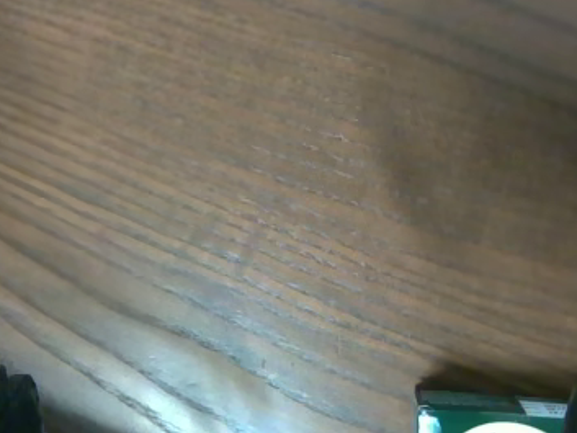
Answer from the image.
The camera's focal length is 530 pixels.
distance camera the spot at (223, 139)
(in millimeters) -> 230 millimeters.
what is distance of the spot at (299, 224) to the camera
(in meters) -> 0.222 meters.
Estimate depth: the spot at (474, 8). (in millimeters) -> 214 millimeters.
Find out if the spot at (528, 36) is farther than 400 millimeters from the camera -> No.
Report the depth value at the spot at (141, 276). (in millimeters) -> 233 millimeters.
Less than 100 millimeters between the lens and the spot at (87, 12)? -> No.
